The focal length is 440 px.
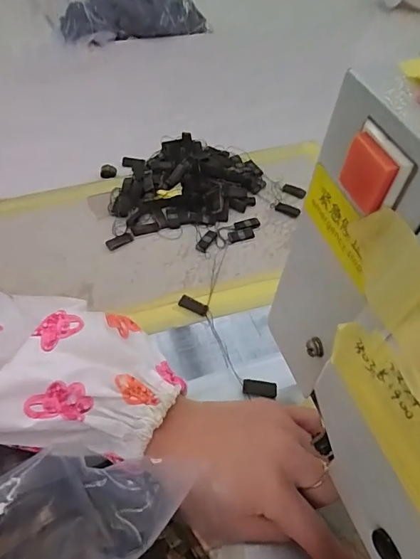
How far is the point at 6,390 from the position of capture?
0.225 metres

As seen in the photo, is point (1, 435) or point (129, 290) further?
point (129, 290)

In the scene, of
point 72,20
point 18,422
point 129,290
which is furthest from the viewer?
point 72,20

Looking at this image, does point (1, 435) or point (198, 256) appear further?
point (198, 256)

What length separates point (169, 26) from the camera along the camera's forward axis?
2.202 ft

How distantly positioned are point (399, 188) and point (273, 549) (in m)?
0.235

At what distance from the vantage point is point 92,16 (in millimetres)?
564

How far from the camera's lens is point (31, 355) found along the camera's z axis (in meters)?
0.232

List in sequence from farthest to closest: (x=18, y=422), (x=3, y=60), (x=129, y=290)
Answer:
(x=3, y=60)
(x=129, y=290)
(x=18, y=422)

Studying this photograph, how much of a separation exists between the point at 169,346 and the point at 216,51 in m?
0.501

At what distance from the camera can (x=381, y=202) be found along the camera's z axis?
0.109 metres

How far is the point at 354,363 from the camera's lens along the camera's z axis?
0.131 m

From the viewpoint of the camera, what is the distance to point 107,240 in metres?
0.386

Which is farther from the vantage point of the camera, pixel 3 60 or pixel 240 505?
pixel 3 60

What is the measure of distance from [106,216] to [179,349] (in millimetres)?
151

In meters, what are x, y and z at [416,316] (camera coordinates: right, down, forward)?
(0.048, 0.009, 0.102)

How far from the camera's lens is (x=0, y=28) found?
0.643 meters

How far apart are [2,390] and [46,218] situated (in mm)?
212

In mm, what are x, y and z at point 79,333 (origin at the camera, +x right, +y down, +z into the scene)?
(-73, 30, 247)

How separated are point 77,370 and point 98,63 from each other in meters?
0.566

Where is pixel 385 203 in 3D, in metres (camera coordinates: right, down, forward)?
(0.043, -0.019, 0.109)

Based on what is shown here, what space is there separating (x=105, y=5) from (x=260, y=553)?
0.659m

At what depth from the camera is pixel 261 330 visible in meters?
0.342
